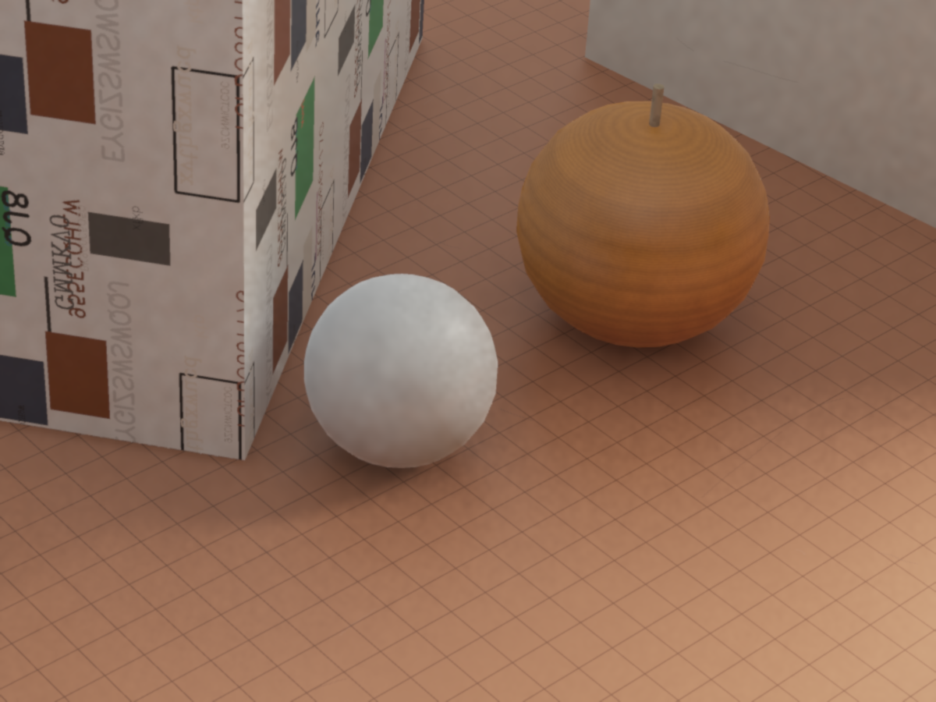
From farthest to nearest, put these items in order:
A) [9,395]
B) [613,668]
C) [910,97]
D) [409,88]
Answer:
[409,88] > [910,97] > [9,395] > [613,668]

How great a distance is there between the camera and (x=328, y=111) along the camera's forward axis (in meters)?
0.558

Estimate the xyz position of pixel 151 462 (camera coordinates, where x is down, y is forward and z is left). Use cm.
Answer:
(2.5, 52.2, 7.0)

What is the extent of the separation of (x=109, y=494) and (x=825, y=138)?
22.7cm

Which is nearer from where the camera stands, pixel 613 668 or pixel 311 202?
pixel 613 668

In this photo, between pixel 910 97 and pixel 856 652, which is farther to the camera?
pixel 910 97

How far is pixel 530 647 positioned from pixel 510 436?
69mm

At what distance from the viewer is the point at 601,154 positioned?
21.16 inches

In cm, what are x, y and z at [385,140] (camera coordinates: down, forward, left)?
(-5.7, 63.6, 2.2)

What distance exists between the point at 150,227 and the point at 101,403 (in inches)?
2.01

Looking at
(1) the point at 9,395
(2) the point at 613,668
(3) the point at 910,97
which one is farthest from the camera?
(3) the point at 910,97

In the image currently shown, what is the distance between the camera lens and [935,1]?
0.585m

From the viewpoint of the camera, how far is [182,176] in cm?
48.1

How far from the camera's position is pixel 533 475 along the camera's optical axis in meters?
0.526

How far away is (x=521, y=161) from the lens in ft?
2.070

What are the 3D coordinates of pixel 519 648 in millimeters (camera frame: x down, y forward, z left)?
(61, 481, -11)

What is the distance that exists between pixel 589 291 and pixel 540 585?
0.077 m

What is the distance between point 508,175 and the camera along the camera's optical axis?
625 millimetres

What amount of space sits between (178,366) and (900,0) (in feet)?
0.695

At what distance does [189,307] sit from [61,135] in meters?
0.047

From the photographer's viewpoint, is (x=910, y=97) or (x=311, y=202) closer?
(x=311, y=202)

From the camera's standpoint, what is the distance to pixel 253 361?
516 millimetres

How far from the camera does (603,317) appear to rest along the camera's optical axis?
0.543 meters
